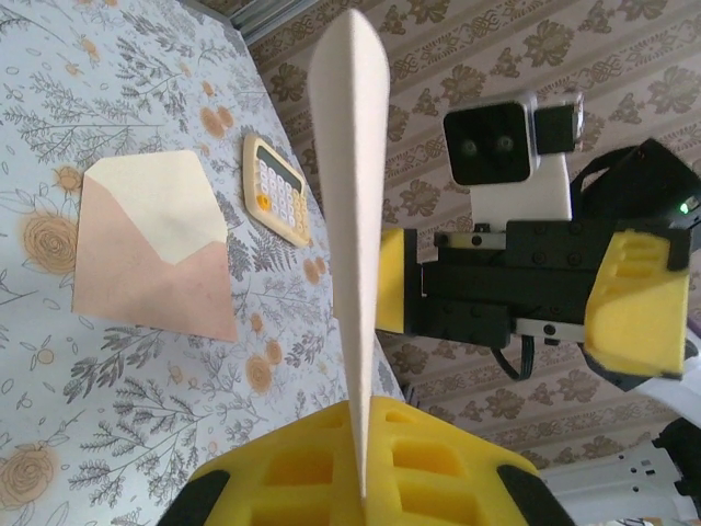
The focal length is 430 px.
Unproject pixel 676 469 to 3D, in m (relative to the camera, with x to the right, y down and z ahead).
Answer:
(0.318, 0.203, 0.418)

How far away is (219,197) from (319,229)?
0.24 metres

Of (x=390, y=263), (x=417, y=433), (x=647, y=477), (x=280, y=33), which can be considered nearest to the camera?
(x=417, y=433)

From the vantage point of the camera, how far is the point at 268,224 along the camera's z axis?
53.6 cm

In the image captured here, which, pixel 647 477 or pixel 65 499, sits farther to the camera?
pixel 647 477

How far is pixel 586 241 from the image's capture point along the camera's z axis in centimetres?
19.6

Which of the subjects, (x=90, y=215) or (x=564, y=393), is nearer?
(x=90, y=215)

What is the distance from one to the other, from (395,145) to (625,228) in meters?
0.60

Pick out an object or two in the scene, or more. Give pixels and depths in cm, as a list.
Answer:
- salmon-pink paper envelope [153, 247]: 36.5 cm

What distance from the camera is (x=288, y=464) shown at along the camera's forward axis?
0.238 ft

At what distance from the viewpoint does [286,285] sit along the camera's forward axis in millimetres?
546

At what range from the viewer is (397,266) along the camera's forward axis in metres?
0.23

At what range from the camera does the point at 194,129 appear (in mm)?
483

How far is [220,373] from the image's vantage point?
1.266 feet

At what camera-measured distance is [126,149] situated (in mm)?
376

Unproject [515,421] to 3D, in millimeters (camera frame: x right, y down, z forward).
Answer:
(307, 300, 808)

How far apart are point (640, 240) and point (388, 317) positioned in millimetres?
116

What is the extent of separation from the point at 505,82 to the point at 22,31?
2.024 feet
